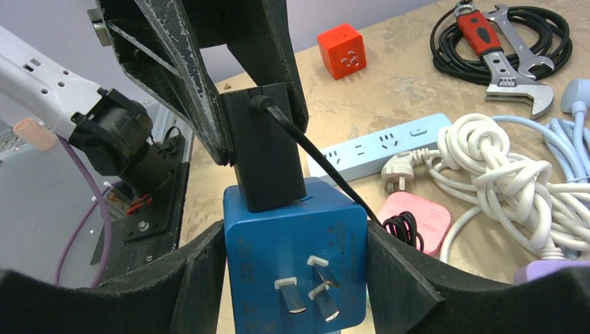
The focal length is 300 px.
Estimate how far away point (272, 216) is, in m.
0.12
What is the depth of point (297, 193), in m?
0.12
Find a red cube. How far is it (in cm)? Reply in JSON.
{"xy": [342, 50], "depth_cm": 48.0}
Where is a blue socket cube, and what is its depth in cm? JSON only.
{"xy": [296, 244], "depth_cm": 11.9}
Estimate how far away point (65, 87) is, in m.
0.34
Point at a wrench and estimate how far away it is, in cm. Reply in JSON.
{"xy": [511, 69], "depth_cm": 38.4}
